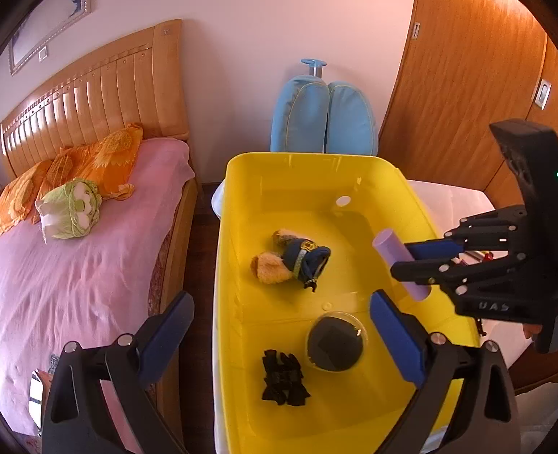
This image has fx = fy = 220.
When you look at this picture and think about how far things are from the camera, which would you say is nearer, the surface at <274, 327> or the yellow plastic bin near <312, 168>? the surface at <274, 327>
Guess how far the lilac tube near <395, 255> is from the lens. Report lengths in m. 0.162 m
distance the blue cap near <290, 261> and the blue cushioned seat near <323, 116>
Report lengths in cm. 65.8 cm
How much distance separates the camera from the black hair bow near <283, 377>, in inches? 7.6 in
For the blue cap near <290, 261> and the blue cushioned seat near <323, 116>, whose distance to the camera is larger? the blue cushioned seat
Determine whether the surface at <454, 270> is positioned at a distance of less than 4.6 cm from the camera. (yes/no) no
